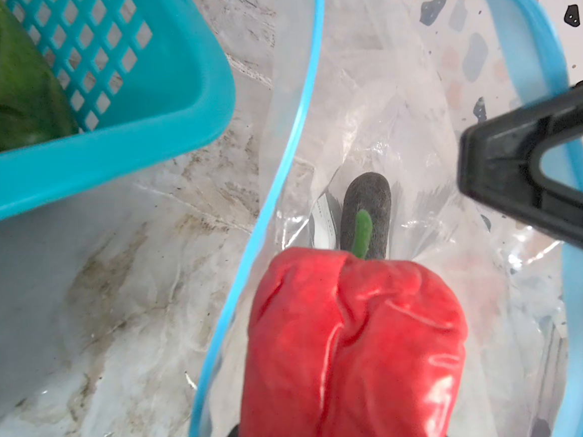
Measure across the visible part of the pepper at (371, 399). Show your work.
True size ~ 4.5 cm
Edges: (244, 388), (452, 407)
Size in pixels = sqrt((452 - 244)**2 + (407 - 388)**2) = 209 px
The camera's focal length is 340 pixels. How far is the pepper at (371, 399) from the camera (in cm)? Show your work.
Depth = focal length * true size / size in pixels = 340 * 4.5 / 209 = 7.3 cm
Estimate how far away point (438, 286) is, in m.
0.08
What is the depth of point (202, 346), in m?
0.20
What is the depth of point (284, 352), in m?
0.07
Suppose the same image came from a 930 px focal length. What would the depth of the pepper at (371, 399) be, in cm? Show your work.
Depth = focal length * true size / size in pixels = 930 * 4.5 / 209 = 20.0 cm
